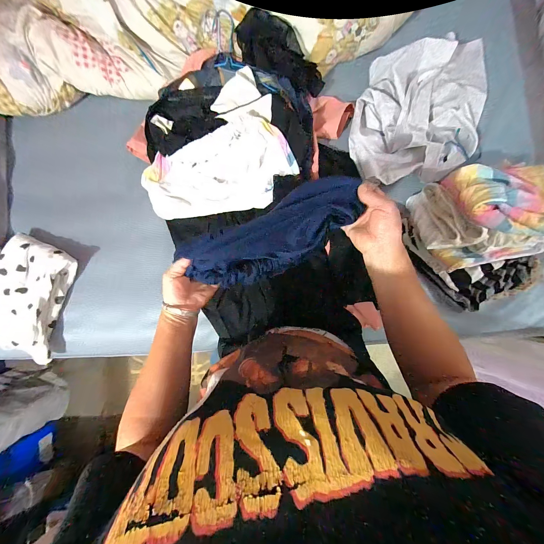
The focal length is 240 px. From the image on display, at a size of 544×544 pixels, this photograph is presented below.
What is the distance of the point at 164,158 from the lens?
2.190 ft

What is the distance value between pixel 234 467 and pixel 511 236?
0.708 m

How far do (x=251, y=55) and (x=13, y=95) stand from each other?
64.7 cm

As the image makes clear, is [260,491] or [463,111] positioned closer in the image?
[260,491]

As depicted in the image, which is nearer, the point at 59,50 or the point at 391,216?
the point at 391,216

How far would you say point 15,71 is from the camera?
2.031ft

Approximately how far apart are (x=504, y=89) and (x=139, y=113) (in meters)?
1.058

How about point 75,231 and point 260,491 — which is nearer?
point 260,491

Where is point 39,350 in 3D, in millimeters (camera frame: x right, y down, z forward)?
(-620, 209, 641)

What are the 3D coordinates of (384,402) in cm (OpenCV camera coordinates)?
(8.6, 10.0, 18.4)

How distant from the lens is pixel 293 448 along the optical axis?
164 millimetres

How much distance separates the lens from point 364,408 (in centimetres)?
17.6

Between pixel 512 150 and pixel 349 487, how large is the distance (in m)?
0.946

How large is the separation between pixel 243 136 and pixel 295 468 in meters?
0.661

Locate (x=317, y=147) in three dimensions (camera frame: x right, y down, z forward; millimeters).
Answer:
(127, -351, 676)

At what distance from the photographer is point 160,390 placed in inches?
13.29

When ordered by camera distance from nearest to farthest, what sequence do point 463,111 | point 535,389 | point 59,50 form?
point 535,389
point 59,50
point 463,111

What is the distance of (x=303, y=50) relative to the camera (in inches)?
24.81

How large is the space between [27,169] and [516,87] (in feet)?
4.697

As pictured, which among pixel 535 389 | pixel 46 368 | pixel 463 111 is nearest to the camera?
pixel 535 389

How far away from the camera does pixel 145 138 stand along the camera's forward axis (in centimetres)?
70.3

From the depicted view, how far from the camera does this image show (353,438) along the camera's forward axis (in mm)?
162

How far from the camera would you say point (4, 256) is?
639 mm
